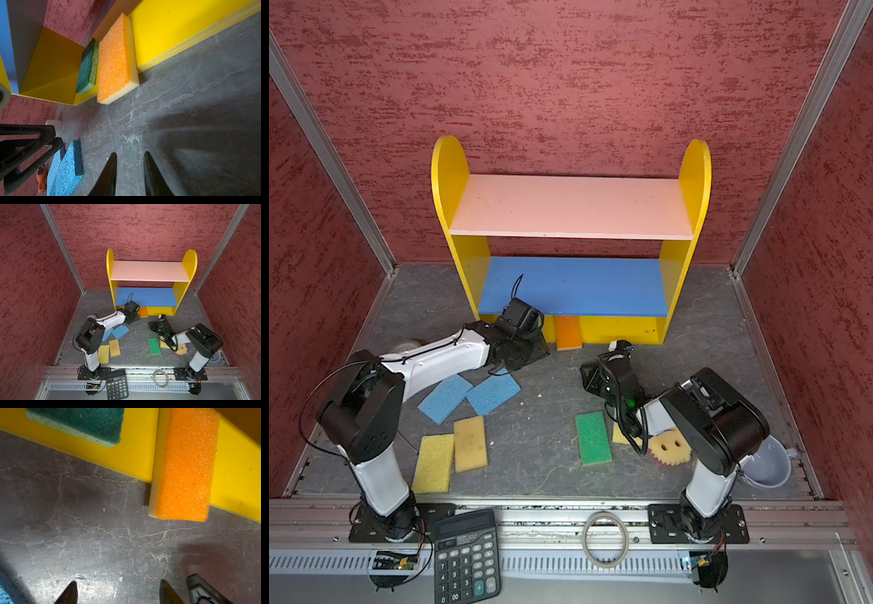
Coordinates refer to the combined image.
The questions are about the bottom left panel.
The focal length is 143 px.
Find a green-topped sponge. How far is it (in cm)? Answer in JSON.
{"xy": [77, 410], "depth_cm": 10.6}
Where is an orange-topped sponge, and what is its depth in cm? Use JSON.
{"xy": [186, 460], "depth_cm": 14.9}
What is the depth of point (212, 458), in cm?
16.2
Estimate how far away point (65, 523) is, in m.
0.138
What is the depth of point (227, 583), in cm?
25.1
